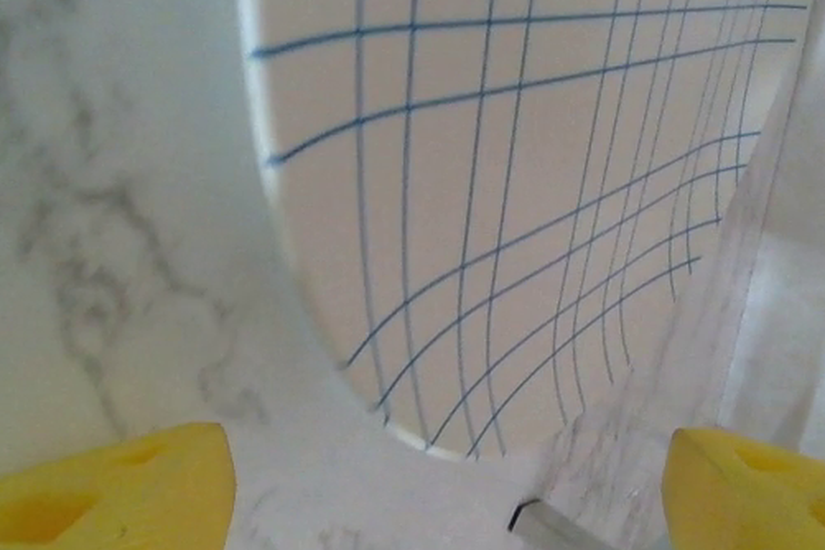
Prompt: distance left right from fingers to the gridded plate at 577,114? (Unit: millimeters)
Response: Maybe 30 millimeters right.

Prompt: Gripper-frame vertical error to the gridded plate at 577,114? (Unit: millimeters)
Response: You'd move 26 millimeters up.

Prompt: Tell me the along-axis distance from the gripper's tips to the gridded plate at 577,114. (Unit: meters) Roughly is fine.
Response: Still 0.09 meters.

